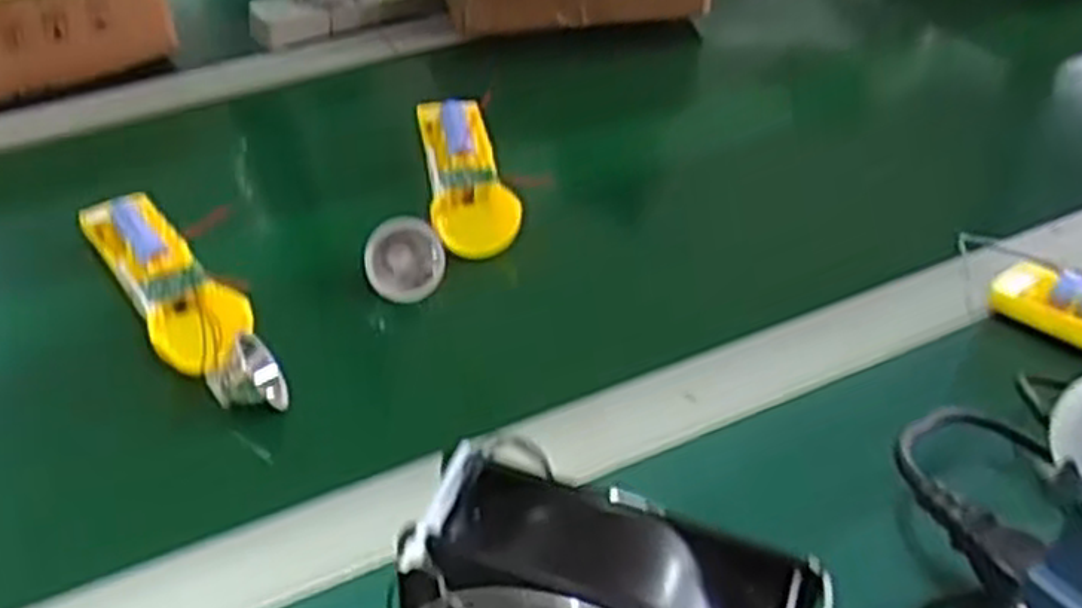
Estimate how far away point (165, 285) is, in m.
0.588
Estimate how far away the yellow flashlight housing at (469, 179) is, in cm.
67.9
